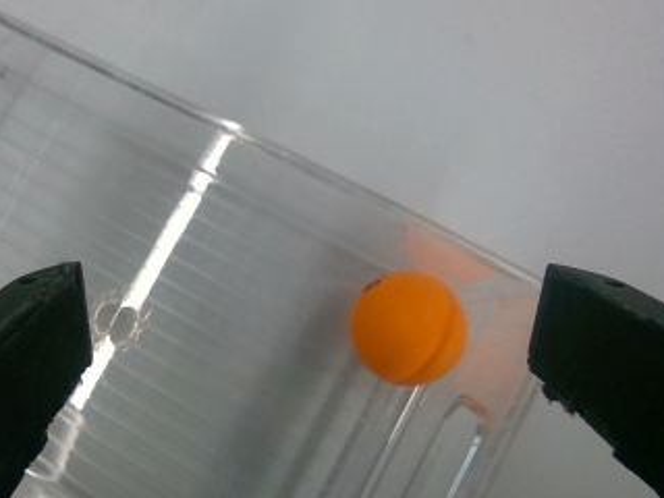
- Would you mind estimating how wide the orange ball is? Tell me briefly.
- Somewhere near 3.7 cm.
- Checking: how far is the orange ball from my camera right now? Tell me briefly.
- Maybe 14.8 cm.
